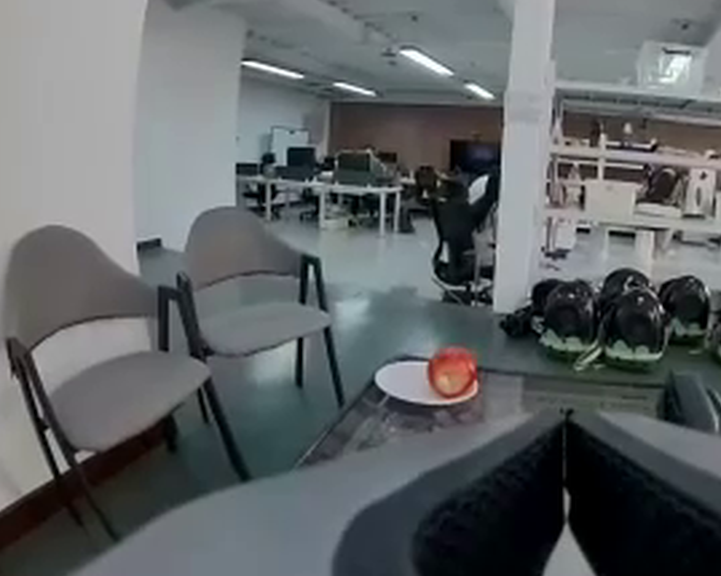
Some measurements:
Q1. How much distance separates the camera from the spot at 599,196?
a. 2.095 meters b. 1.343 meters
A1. a

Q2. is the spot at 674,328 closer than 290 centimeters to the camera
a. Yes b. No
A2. a

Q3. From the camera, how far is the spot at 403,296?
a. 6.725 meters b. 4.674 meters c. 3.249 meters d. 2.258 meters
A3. c

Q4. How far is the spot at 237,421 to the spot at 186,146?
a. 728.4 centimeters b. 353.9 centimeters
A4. b

